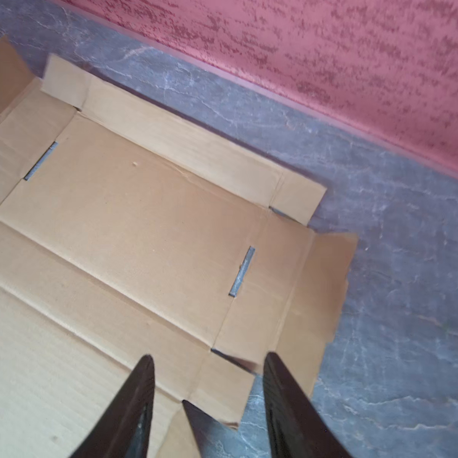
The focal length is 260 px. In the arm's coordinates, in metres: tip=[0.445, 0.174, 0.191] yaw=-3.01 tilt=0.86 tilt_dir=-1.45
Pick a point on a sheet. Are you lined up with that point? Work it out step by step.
Sheet: at (121, 221)
Going straight down, the gripper lands at: (199, 348)
Error right in the image ≈ -0.089 m
Error up in the image ≈ 0.125 m
Image right, in the arm's axes = (cos(yaw), sin(yaw)) = (cos(-3.01), sin(-3.01)) = (-0.991, -0.131)
Image up, in the arm's axes = (-sin(yaw), cos(yaw)) = (0.131, -0.991)
Move = error right · image right + error up · image up = -0.089 · (-0.991, -0.131) + 0.125 · (0.131, -0.991) = (0.105, -0.112) m
New position = tip + move = (0.445, 0.174) + (0.105, -0.112) = (0.550, 0.062) m
Length of the move = √(0.105² + (-0.112)²) = 0.154 m
Lined up (within 0.02 m)? 0.154 ≥ 0.02, so no
